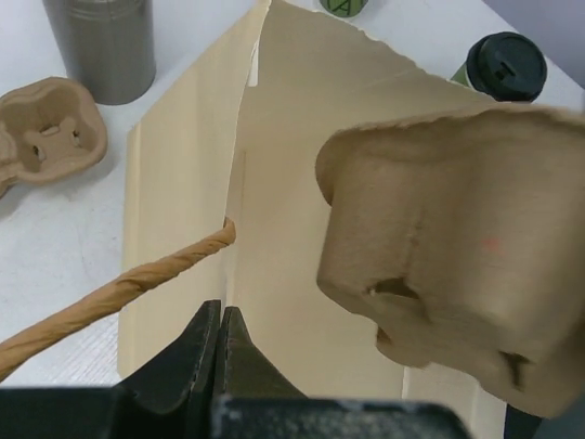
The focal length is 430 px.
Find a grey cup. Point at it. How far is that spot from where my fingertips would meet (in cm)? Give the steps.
Where the fingertips would meet: pixel (221, 314), depth ≈ 14.9 cm
Grey cup: pixel (103, 44), depth ≈ 40.3 cm
Ahead = object depth - fingertip depth = 40.3 - 14.9 = 25.4 cm
Right of the fingertips ≈ -12.2 cm
Down from the fingertips ≈ -22.7 cm
Distance = √(ahead² + right² + down²) = √(25.4² + (-12.2)² + (-22.7)²) = 36.2 cm
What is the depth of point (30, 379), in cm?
42.8
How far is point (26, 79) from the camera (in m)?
0.489
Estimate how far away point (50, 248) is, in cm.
45.6
